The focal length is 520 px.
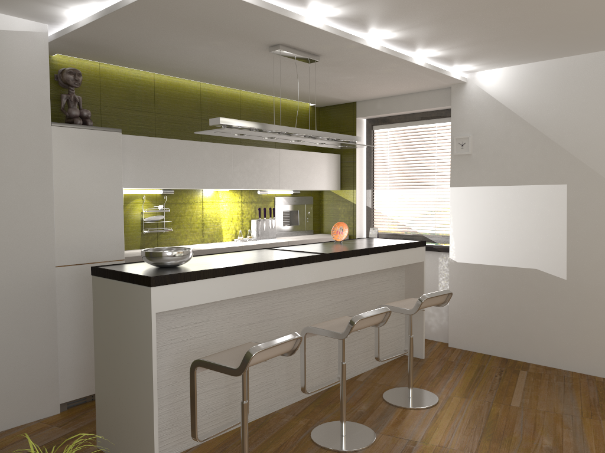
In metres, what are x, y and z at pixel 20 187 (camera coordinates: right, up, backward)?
(-1.90, 0.26, -3.52)

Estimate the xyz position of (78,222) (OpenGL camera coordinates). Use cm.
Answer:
(-164, 3, -383)

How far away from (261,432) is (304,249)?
141 cm

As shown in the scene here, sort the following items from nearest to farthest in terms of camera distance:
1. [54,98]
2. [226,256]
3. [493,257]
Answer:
[226,256] < [54,98] < [493,257]

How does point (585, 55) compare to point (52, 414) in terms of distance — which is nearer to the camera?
point (52, 414)

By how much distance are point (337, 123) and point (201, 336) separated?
3801 millimetres

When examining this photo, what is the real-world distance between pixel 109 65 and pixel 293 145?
93.1 inches

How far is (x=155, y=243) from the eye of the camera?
4.85m

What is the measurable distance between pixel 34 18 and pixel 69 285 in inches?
72.8

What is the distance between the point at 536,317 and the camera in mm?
4800

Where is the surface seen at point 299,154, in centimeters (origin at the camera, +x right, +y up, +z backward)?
(-4, 79, -579)

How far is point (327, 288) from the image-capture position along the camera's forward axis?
4193 millimetres

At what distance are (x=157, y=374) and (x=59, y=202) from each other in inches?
59.8

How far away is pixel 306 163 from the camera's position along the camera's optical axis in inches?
231

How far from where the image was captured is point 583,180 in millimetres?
4489

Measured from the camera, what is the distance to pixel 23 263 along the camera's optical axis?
356cm

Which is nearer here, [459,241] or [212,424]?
[212,424]

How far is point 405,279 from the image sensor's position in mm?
5084

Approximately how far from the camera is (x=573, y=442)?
3.30 meters

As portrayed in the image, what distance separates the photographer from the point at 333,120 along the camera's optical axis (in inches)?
252

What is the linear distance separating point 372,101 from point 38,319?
13.5 feet

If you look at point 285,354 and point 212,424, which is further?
point 212,424

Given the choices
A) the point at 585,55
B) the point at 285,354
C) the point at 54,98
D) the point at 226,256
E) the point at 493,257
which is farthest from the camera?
the point at 493,257
